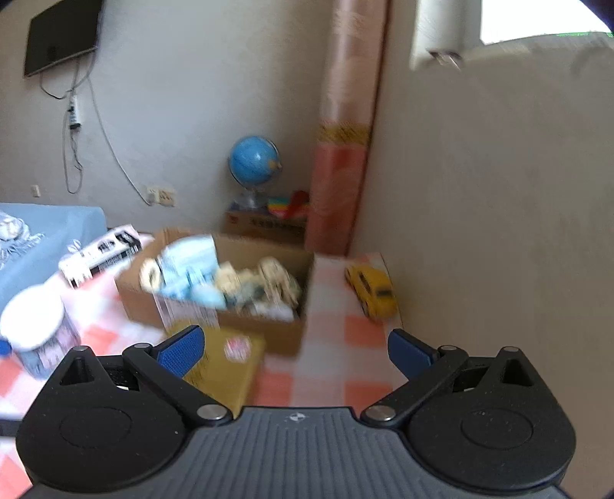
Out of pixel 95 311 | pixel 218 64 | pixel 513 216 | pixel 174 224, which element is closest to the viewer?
pixel 513 216

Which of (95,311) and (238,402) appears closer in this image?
(238,402)

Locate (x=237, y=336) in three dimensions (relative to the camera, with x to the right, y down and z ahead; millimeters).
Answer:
(-55, 67, 253)

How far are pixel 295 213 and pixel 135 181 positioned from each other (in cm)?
88.9

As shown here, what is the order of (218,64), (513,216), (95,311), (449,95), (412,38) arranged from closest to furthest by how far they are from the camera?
(513,216)
(449,95)
(95,311)
(412,38)
(218,64)

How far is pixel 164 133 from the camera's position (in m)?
1.146

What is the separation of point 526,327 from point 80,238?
1.040 metres

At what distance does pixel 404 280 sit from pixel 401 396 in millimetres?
364

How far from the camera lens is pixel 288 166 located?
1.212 metres

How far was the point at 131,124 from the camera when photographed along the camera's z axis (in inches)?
43.91

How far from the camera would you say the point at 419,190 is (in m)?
0.386

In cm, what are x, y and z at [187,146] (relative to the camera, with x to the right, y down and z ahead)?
(-51.1, -54.0, 118.1)

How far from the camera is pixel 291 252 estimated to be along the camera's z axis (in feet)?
1.262

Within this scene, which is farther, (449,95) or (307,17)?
(307,17)

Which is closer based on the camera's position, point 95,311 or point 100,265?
point 95,311

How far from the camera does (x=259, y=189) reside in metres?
1.146

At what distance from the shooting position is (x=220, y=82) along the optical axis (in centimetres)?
102.3

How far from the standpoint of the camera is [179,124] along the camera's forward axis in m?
1.124

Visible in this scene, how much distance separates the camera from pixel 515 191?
0.559 ft

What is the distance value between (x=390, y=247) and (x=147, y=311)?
40.6 centimetres

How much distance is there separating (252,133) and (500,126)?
3.678ft

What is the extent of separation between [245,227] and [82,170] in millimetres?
1114

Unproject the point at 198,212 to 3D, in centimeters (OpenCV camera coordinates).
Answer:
(-49.2, -25.2, 135.4)
